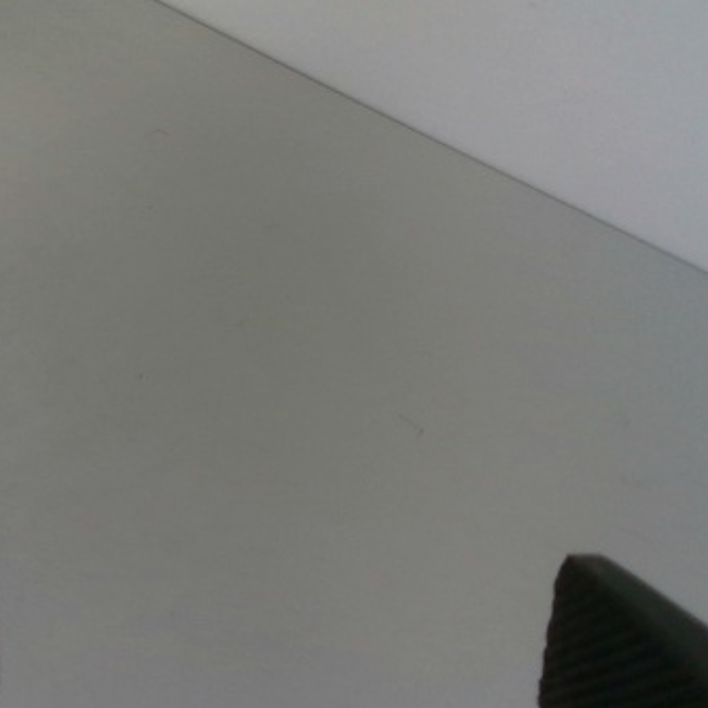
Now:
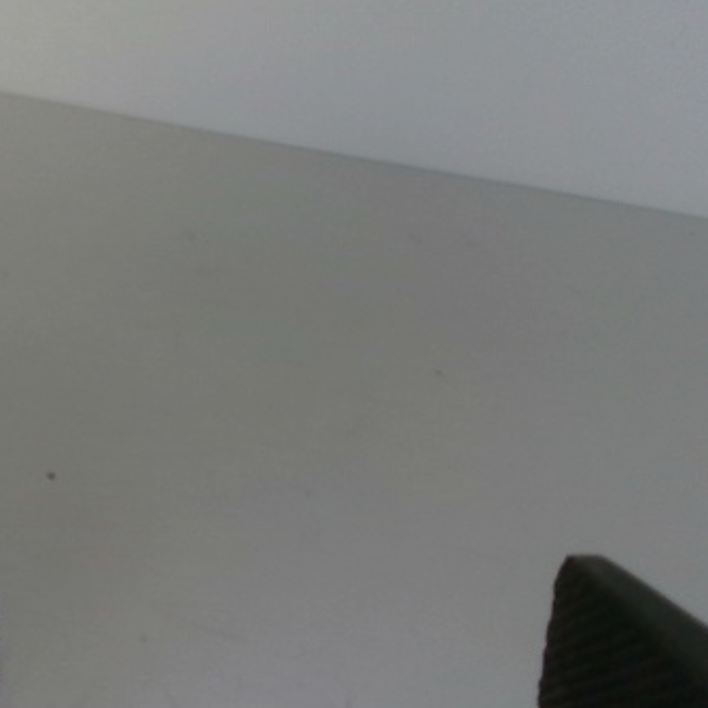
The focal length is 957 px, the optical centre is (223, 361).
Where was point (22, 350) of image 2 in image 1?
[427, 565]
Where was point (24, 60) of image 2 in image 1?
[483, 143]
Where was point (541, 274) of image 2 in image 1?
out of view
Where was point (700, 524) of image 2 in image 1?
out of view
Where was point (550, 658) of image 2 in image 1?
on the gripper
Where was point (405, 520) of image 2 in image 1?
out of view
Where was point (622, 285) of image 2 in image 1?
out of view
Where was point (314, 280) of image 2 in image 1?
out of view
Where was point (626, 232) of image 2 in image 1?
out of view
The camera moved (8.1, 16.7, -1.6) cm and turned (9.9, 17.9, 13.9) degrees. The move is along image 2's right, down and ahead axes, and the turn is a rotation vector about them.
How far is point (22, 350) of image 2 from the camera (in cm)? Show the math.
Match in image 1: (427, 565)
Lens distortion: small
Without the rotation = (427, 565) rotated by (-9.9, -17.9, -13.9) degrees = (194, 717)
Shift in y = 717 - 350 = 367 px
Pixels from centre = 717 - 361 = 356 px
Depth = (focal length · move down - pixels from centre · move ahead) / shift = (957 · 16.7 - 356 · (-1.6)) / 367 = (15981.9 - (-569.6)) / 367 = 16551.5 / 367 = 45.1 cm
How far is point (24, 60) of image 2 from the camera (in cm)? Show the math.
Match in image 1: (483, 143)
Lens distortion: small
Without the rotation = (483, 143) rotated by (-9.9, -17.9, -13.9) degrees = (140, 298)
Shift in y = 298 - 60 = 238 px
Pixels from centre = 298 - 361 = -63 px
Depth = (focal length · move down - pixels from centre · move ahead) / shift = (957 · 16.7 - (-63) · (-1.6)) / 238 = (15981.9 - 100.8) / 238 = 15881.1 / 238 = 66.7 cm
